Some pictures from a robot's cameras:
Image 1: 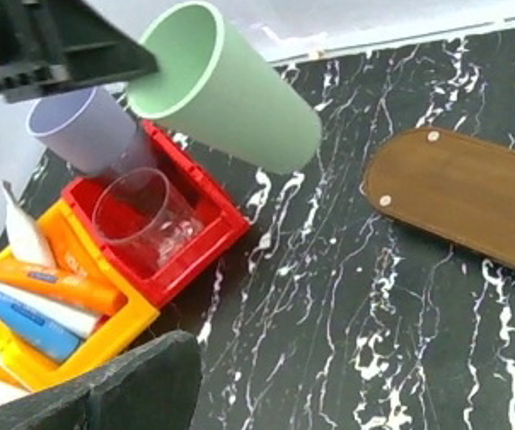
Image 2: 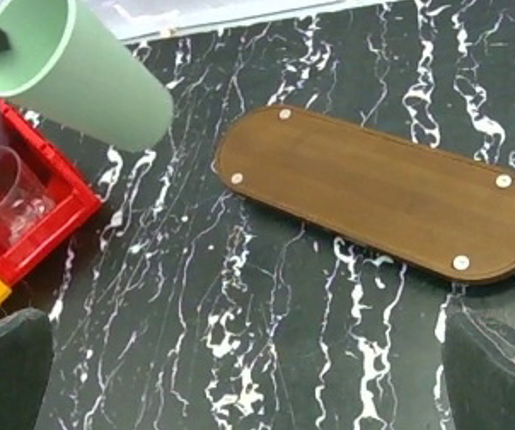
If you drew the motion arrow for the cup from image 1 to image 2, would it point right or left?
Left
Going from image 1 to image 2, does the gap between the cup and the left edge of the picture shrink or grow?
Shrink
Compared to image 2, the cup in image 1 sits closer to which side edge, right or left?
Right
